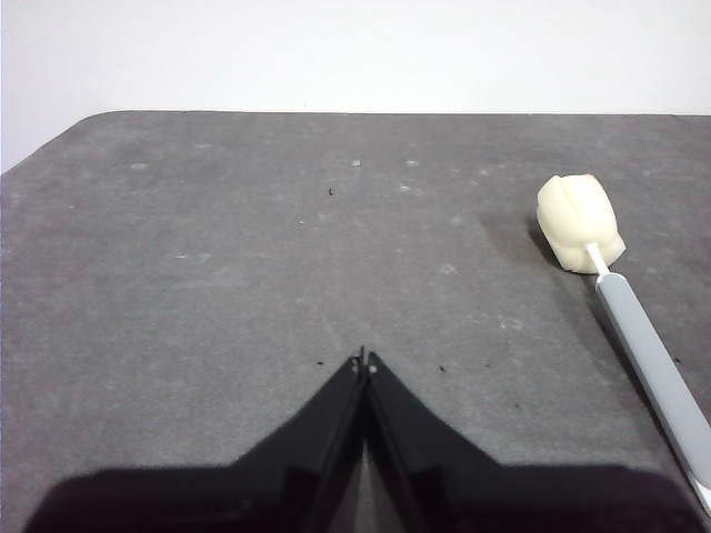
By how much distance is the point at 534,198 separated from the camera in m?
0.499

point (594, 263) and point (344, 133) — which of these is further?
point (344, 133)

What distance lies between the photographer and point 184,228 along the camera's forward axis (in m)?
0.433

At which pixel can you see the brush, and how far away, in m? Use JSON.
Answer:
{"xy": [622, 312], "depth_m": 0.312}

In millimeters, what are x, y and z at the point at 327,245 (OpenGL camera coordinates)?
(-30, 17, -413)

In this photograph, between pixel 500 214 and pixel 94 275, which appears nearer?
pixel 94 275

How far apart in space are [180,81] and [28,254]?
388 millimetres

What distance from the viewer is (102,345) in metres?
0.307

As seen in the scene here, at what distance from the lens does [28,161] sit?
549 millimetres

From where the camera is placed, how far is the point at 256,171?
1.775 feet

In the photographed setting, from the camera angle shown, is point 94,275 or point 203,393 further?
point 94,275

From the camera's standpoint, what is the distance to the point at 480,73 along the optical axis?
70.0 centimetres

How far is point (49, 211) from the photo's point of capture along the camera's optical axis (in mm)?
452

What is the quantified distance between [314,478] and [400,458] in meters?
0.016

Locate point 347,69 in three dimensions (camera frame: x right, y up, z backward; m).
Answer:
(-0.023, 0.271, -0.692)

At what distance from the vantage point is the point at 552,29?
0.672 m

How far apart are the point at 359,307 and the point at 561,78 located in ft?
1.779

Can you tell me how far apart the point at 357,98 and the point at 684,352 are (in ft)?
1.757
